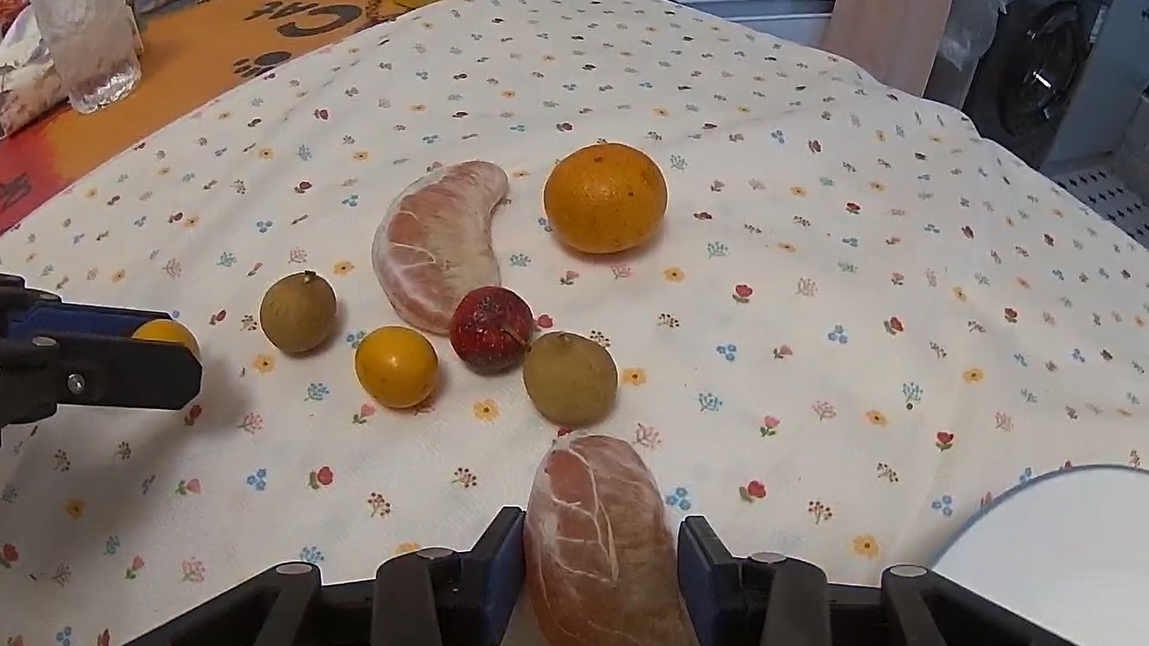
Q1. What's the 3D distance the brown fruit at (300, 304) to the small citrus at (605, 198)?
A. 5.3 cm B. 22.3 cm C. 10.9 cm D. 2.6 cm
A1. C

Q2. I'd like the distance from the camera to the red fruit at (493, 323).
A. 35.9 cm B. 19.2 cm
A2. B

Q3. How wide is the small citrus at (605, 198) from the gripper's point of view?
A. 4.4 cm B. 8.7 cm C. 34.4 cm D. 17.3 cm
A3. A

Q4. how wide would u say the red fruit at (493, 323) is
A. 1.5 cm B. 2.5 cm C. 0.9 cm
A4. B

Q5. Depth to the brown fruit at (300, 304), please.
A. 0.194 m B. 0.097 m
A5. A

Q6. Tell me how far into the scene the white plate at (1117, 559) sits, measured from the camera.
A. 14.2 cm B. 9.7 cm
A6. A

